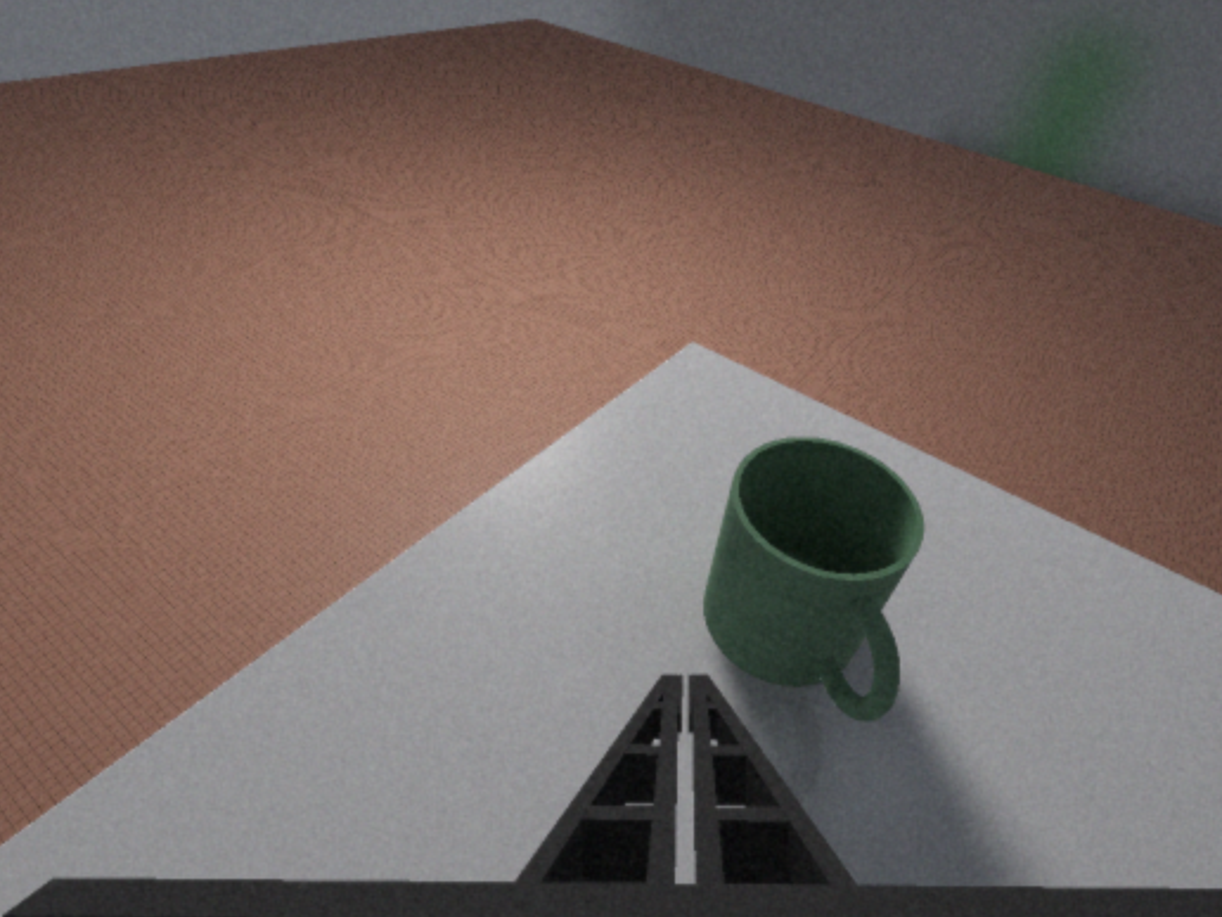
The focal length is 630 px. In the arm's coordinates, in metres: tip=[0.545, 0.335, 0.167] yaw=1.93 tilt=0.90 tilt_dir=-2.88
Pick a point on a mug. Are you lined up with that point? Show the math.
Mug: at (796, 603)
Going straight down, the gripper lands at: (639, 862)
Gap right in the image ≈ 0.056 m
Gap up in the image ≈ 0.080 m
Image right, in the arm's axes = (cos(yaw), sin(yaw)) = (cos(1.93), sin(1.93)) = (-0.352, 0.936)
Image up, in the arm's axes = (-sin(yaw), cos(yaw)) = (-0.936, -0.352)
Move = gap right · image right + gap up · image up = 0.056 · (-0.352, 0.936) + 0.080 · (-0.936, -0.352) = (-0.095, 0.024) m
Goal = tip + move = (0.545, 0.335) + (-0.095, 0.024) = (0.450, 0.359) m
Length of the move = √((-0.095)² + 0.024²) = 0.098 m
Lined up (within 0.02 m)? 0.098 ≥ 0.02, so no
